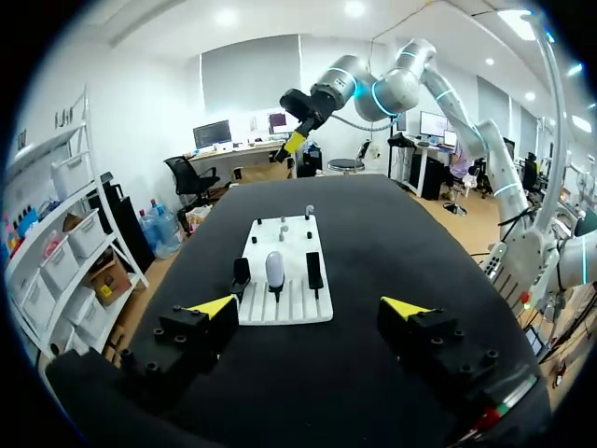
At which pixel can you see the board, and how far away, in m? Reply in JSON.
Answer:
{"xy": [281, 309], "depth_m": 0.265}

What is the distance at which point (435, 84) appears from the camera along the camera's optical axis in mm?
438

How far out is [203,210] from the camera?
173.1 centimetres

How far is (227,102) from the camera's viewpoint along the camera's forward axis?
2338 mm

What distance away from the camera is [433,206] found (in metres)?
2.146

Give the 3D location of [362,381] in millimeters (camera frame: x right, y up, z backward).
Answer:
(63, -177, -169)

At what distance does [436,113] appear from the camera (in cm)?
229.2

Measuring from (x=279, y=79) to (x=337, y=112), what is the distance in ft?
3.283

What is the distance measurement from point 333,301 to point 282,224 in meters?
0.252

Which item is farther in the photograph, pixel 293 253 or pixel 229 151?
pixel 229 151

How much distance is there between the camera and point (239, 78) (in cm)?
217.1

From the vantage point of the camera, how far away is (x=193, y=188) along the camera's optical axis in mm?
2047

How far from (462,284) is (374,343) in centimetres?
20.8

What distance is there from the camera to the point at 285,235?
17.01 inches

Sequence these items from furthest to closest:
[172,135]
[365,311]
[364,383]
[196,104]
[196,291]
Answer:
[196,104]
[172,135]
[196,291]
[365,311]
[364,383]

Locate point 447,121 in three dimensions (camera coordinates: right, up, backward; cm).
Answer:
(214.6, 163.0, -211.8)

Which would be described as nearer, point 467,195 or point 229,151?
point 229,151

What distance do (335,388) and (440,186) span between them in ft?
9.187
